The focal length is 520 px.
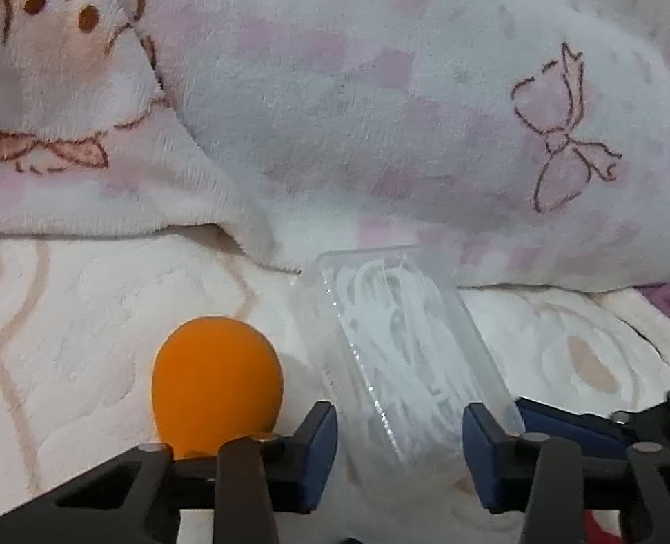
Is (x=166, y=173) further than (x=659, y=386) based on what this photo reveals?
No

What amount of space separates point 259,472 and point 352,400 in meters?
0.07

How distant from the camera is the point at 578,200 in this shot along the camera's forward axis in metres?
0.20

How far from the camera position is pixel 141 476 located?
7.8 cm

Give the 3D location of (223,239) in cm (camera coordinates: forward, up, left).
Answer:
(18.1, 1.2, 4.0)

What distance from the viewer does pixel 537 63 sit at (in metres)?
0.17

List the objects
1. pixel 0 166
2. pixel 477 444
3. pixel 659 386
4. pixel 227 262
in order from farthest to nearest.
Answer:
pixel 659 386
pixel 227 262
pixel 0 166
pixel 477 444

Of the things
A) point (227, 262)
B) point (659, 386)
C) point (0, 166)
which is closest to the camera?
point (0, 166)

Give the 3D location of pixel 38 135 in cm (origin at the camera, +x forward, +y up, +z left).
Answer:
(13.9, 4.4, 9.5)

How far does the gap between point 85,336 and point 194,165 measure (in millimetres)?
62

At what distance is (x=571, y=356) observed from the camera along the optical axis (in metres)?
0.21

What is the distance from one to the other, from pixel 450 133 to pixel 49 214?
14.1cm

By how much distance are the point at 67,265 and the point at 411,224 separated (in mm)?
122

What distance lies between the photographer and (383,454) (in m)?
0.14

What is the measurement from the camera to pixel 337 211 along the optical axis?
175 millimetres

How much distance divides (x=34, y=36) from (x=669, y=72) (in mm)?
252

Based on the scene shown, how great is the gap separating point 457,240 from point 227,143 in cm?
9.6

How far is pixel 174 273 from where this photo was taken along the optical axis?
16.8 cm

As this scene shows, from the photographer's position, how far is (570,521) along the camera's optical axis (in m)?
0.06

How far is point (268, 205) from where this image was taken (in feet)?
0.56

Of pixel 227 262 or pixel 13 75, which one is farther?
pixel 227 262

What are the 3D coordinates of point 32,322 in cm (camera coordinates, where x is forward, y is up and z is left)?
(13.9, -1.4, 9.4)
